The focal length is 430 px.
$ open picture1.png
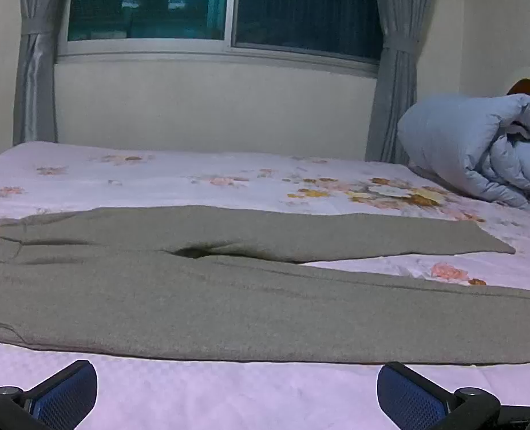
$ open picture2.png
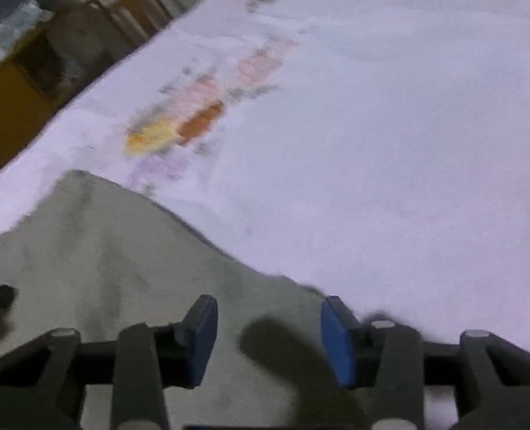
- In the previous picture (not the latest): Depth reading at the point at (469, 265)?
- 23.3 inches.
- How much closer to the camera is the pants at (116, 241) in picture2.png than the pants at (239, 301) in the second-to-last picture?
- 4.2 inches.
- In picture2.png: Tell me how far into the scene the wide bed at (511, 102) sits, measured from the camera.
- 9.1 inches.
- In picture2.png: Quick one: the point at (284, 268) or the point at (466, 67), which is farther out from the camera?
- The point at (466, 67).
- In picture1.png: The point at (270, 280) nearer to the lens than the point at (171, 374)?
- No.
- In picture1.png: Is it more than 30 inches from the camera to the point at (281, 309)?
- No.
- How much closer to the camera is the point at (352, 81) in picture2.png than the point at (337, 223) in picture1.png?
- 14.3 inches.
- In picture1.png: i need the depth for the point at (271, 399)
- 11.2 inches.
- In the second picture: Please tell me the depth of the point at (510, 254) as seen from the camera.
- 6.9 inches.
